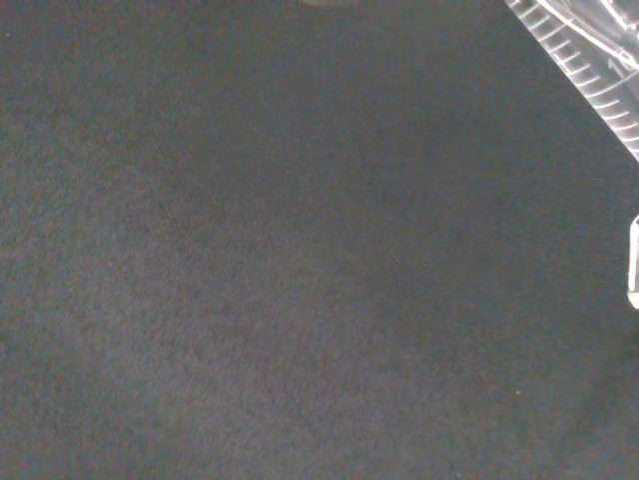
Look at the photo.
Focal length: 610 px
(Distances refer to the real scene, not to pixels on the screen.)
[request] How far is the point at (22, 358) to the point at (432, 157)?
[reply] about 0.201 meters
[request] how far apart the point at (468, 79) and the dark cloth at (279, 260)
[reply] about 0.111 meters
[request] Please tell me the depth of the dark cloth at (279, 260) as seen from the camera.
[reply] about 0.265 meters
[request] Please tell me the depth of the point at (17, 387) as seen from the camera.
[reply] about 0.275 meters
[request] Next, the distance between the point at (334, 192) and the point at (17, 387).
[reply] about 0.166 meters
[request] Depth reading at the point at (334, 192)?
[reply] about 0.263 meters
